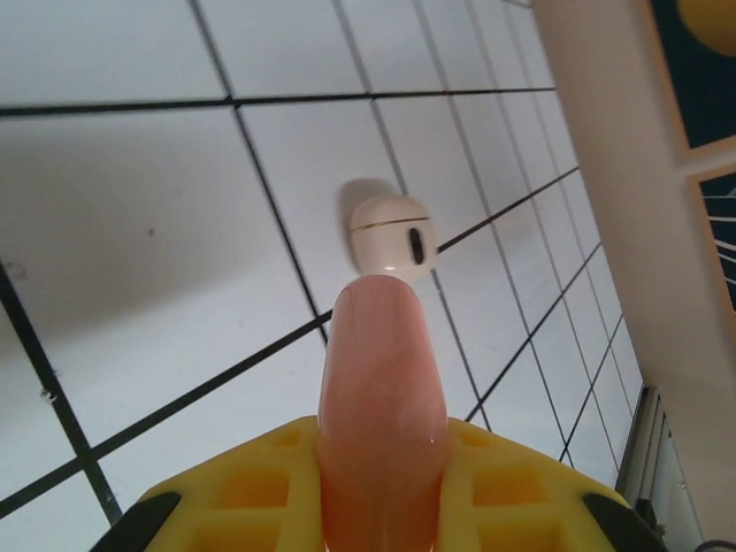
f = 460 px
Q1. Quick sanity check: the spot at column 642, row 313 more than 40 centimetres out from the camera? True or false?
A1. true

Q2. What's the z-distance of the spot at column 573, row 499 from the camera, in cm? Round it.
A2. 6 centimetres

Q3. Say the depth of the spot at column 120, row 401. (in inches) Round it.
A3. 5 inches

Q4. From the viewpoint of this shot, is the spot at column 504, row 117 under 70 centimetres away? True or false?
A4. true

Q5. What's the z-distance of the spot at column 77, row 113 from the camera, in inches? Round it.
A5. 6 inches

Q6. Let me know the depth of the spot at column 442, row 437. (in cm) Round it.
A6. 7 centimetres

